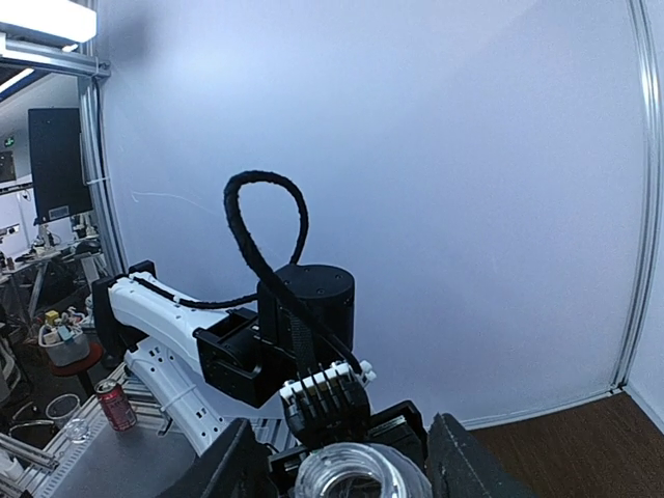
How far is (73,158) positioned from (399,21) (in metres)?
0.650

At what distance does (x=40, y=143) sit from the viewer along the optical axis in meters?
0.471

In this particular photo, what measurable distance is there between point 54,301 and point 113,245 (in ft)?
11.049

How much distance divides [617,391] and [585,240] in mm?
376

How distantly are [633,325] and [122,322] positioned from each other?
2.973 feet

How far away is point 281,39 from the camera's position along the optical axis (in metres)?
0.462

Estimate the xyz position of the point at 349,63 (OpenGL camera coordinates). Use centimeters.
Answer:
(1.7, 26.8, -46.9)

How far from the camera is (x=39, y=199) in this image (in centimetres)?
48.9

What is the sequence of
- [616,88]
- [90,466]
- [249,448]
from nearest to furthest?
[249,448]
[616,88]
[90,466]

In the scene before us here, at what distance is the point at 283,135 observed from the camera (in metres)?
0.504

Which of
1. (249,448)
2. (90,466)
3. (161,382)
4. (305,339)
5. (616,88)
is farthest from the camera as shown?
(90,466)

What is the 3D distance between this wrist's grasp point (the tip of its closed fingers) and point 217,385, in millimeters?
233

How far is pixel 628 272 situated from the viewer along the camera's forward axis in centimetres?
52.9

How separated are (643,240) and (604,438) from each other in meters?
0.381

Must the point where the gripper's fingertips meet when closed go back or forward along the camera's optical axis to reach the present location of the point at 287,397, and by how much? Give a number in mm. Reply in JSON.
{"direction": "forward", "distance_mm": 57}

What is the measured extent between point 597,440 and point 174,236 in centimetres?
84.0

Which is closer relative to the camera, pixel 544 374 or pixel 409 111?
pixel 409 111

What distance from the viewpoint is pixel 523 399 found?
2.008 feet

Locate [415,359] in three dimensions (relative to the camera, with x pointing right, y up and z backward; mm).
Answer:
(139, -200, -594)

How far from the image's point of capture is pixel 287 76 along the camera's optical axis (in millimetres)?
478

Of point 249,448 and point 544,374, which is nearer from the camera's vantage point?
point 249,448

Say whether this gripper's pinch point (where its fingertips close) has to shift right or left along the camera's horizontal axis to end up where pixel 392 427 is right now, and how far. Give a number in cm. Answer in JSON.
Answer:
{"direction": "right", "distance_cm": 3.0}

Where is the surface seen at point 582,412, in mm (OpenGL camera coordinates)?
(483, -326, -523)

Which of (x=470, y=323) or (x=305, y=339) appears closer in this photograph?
(x=305, y=339)

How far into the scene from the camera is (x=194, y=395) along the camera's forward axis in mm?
411

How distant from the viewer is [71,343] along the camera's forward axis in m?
1.334

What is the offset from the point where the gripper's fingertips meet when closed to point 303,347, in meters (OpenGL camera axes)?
(-0.022, -0.005, -0.111)
